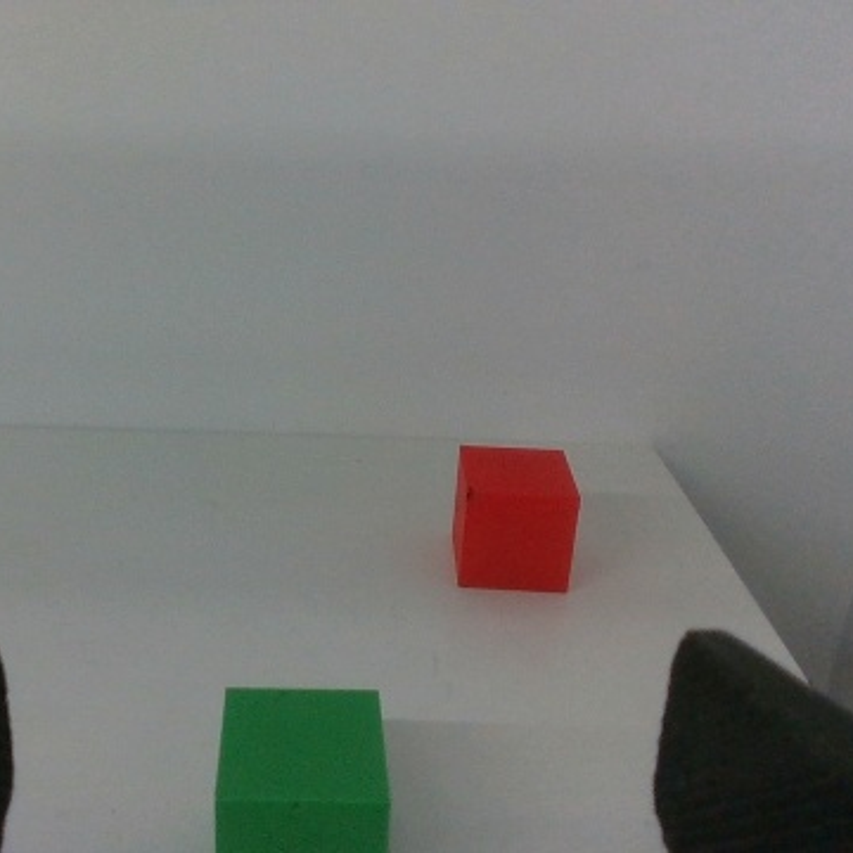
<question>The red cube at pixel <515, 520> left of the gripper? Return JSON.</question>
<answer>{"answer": false}</answer>
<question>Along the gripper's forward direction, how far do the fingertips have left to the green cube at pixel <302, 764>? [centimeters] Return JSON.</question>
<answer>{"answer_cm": 16.0}</answer>
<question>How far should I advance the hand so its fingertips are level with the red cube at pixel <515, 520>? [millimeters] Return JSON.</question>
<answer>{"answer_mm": 338}</answer>
